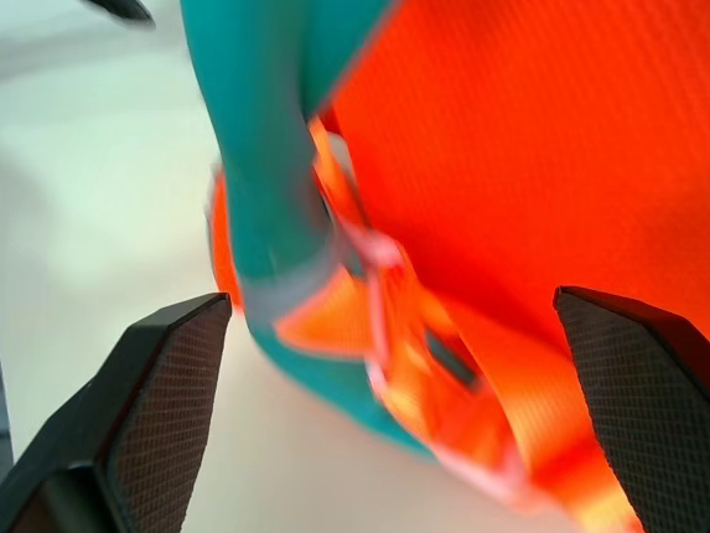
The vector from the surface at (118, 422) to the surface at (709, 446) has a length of 7 cm.
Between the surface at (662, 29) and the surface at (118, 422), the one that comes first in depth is the surface at (118, 422).
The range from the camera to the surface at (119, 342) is 7 cm.
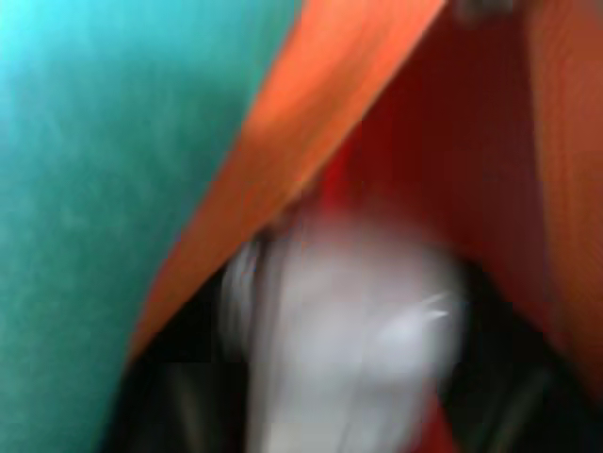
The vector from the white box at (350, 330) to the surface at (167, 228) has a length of 4 cm.
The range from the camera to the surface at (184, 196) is 7 cm.
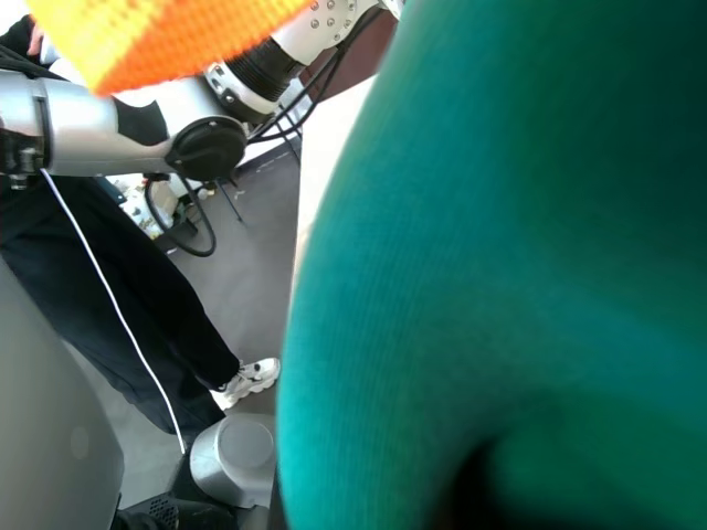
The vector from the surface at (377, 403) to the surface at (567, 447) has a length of 3 cm.
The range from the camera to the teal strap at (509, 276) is 6 cm.
